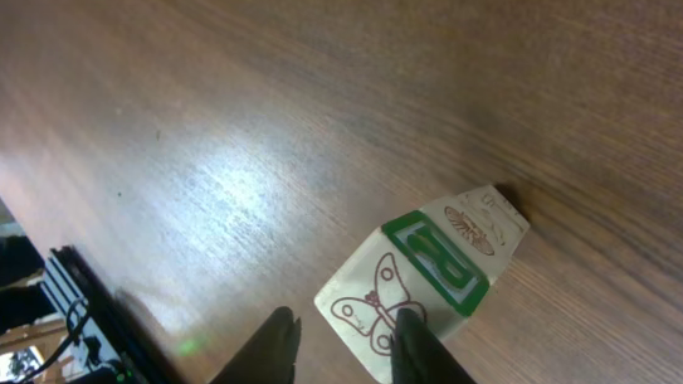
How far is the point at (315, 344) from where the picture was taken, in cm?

30.9 cm.

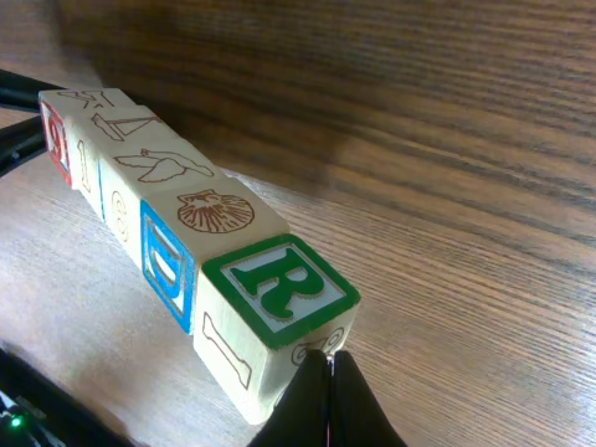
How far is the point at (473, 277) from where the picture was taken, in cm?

12.6 cm.

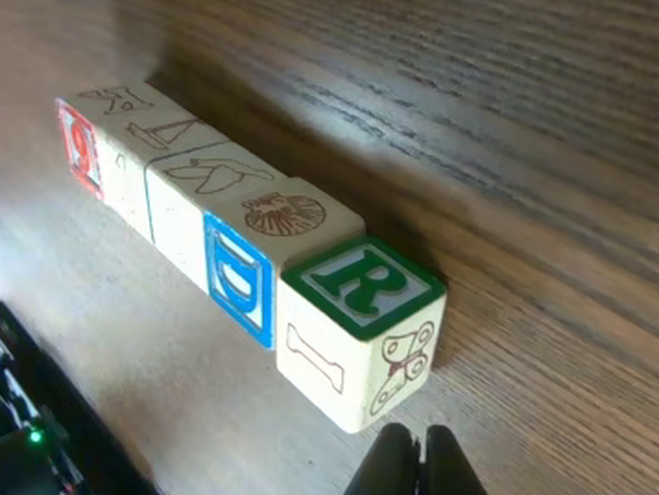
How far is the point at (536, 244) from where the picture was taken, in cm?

11.8 cm.

